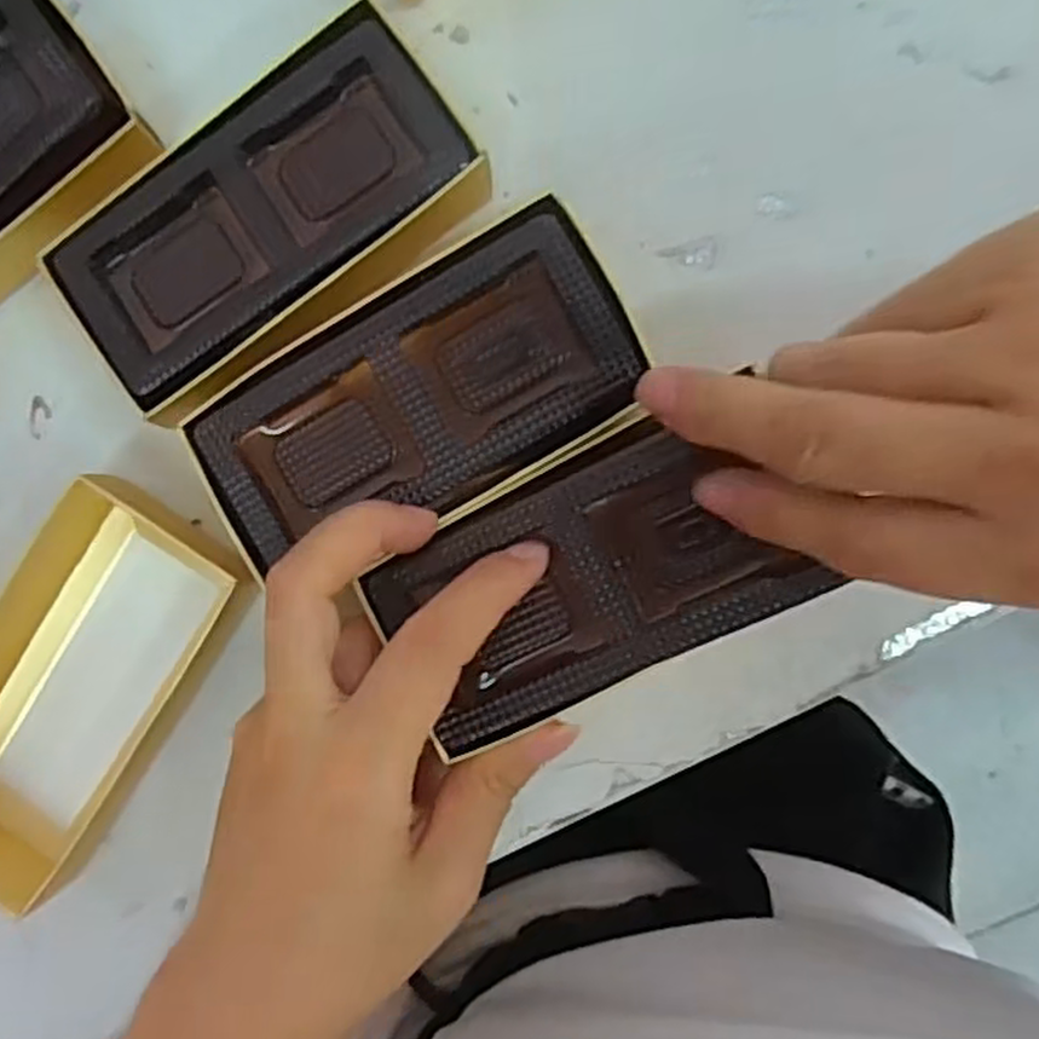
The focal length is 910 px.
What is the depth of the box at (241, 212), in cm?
25.5
